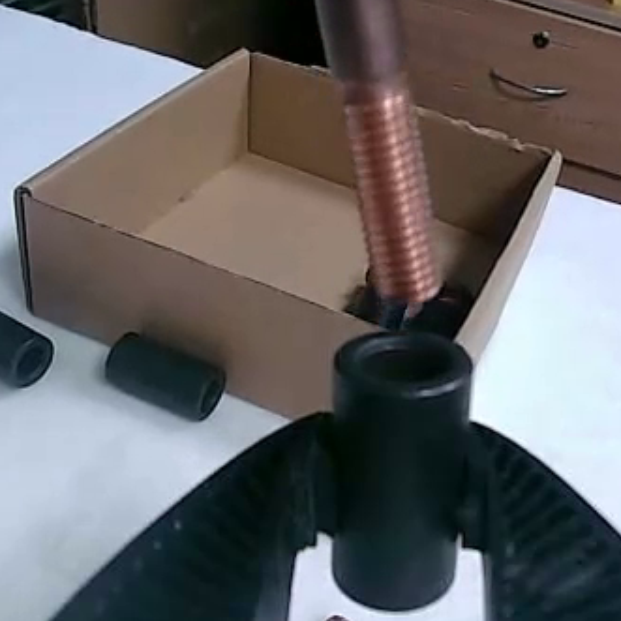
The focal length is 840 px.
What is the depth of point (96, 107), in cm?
43.2
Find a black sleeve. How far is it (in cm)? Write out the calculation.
Position in the image: (400, 466)
Edge pixels: (402, 331), (402, 610)
Apparent size = 610 − 331 = 279 px
Actual size ≈ 4.5 cm
Distance from the camera = focal length × actual size / apparent size = 840 × 4.5 / 279 = 13.5 cm
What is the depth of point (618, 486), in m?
0.298
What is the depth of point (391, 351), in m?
0.130
